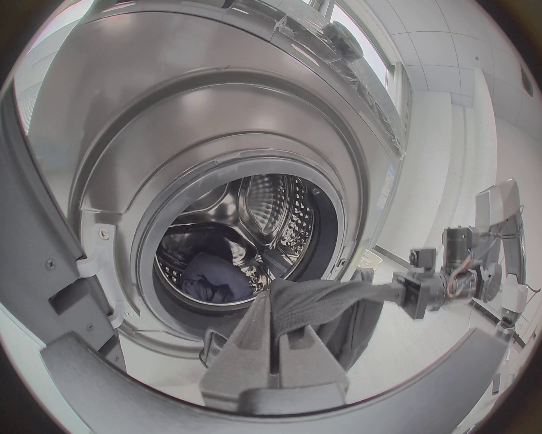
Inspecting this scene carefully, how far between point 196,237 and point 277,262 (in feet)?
0.874

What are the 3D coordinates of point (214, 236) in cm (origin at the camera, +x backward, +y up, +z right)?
(-44.8, -6.5, -17.8)

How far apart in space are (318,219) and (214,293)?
0.288 m

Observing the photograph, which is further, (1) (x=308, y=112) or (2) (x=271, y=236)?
(2) (x=271, y=236)

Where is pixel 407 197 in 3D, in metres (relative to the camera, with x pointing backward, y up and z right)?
(-1.538, 0.253, 1.833)

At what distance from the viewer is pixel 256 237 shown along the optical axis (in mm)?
524

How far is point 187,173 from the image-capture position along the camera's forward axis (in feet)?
0.331

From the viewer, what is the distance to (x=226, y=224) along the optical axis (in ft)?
1.468

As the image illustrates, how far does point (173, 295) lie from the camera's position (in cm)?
19.0

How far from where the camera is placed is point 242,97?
9.8 centimetres

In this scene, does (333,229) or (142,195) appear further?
(333,229)

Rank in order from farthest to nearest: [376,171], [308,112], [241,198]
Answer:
[241,198] → [376,171] → [308,112]

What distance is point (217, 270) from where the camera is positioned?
0.326 meters

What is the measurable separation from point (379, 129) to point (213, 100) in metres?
0.235

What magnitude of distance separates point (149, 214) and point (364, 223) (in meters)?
0.325

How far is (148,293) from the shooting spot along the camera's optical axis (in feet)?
0.374

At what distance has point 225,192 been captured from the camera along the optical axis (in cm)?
41.3

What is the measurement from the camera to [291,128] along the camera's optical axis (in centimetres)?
13.1

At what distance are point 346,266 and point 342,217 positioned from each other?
0.143 metres

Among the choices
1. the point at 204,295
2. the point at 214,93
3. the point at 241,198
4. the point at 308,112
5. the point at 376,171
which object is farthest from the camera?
the point at 241,198

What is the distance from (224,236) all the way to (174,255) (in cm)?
17.7

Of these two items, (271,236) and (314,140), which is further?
(271,236)

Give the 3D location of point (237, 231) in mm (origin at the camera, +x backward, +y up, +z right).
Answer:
(-474, -50, -109)
